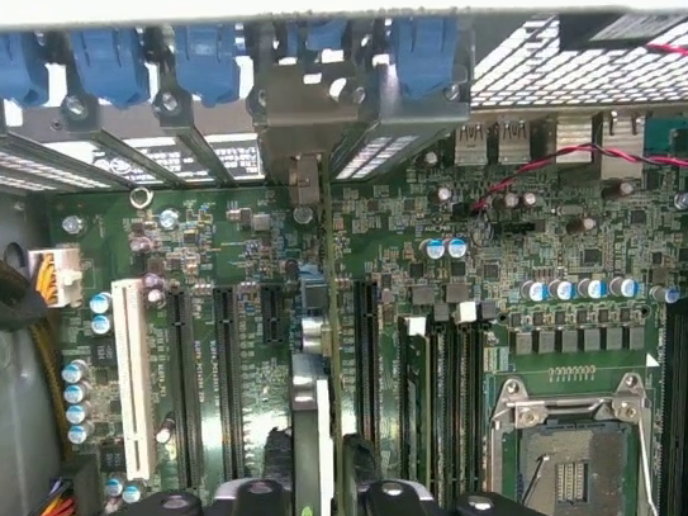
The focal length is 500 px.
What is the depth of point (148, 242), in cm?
21.7
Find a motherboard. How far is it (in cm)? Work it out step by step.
Location: (488, 339)
Endpoints: (70, 386), (667, 332)
Size in the image = sqrt((667 - 70)^2 + (386 - 332)^2) = 599 px
Actual size: about 27.0 cm
Distance from the camera = focal length * actual size / size in the image = 500 * 27.0 / 599 = 22.5 cm
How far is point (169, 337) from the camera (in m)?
0.221
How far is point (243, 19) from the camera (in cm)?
6.9
